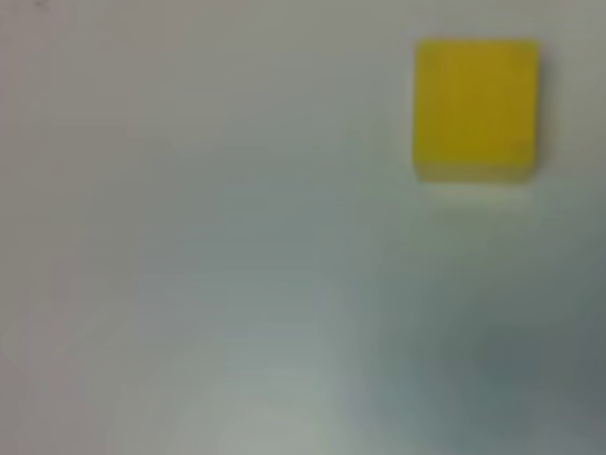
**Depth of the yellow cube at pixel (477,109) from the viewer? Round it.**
27 cm

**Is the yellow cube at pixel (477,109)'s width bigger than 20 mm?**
yes

